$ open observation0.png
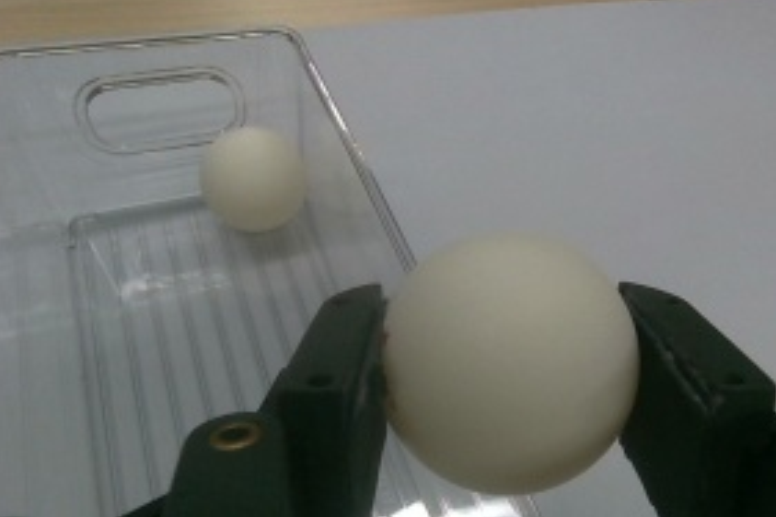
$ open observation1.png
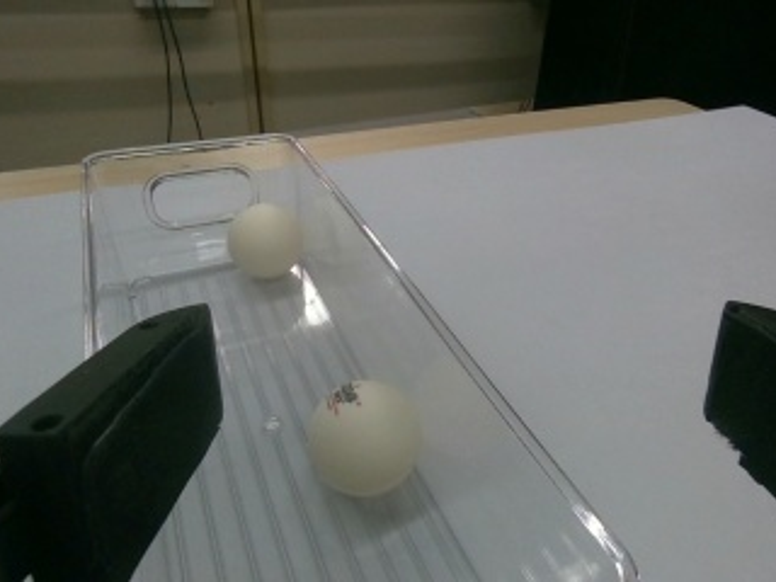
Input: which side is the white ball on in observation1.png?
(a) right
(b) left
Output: (b) left
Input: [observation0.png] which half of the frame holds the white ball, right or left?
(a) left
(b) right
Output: (a) left
